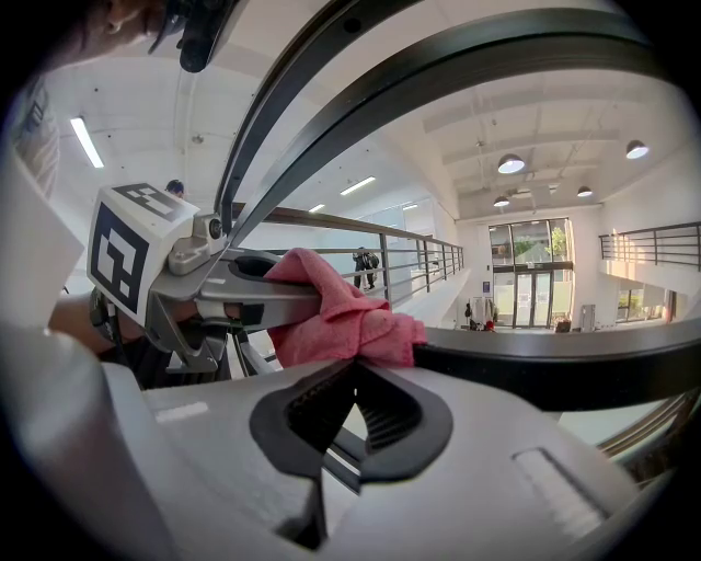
> How much is the distance from the spot at pixel x=458, y=229 to the spot at pixel x=455, y=232, in feet?
~1.9 ft
> How far off is the spot at pixel x=401, y=220 from whoever took this picture, in feet?
~15.4 ft
> Camera distance of the spot at pixel x=277, y=298, in feet?
~0.4 ft
> What's the 3D distance the spot at pixel x=401, y=220 to the spot at pixel x=375, y=151, in feet?
~6.7 ft
